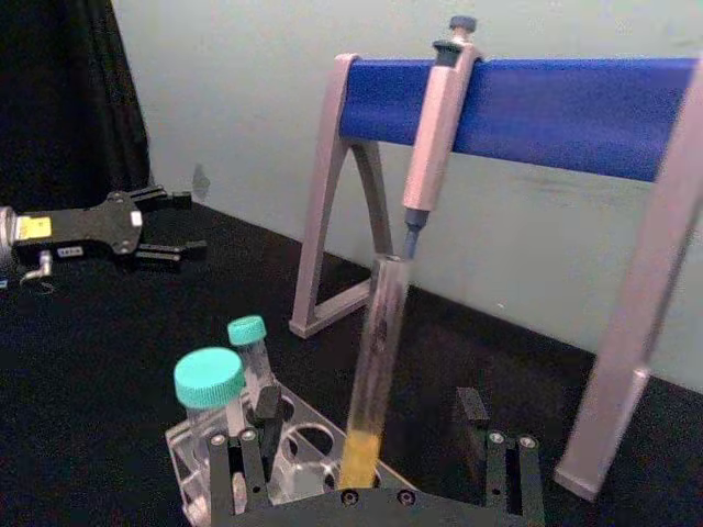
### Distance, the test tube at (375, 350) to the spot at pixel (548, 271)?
30.7 cm

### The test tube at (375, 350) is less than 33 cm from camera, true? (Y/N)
Y

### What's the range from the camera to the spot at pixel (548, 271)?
44.1 cm

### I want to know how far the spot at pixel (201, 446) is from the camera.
22.5 cm

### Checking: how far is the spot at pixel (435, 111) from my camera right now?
30.3 cm

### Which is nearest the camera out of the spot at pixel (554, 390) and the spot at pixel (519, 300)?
the spot at pixel (554, 390)

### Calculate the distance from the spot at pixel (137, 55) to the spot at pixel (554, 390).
92.1 cm

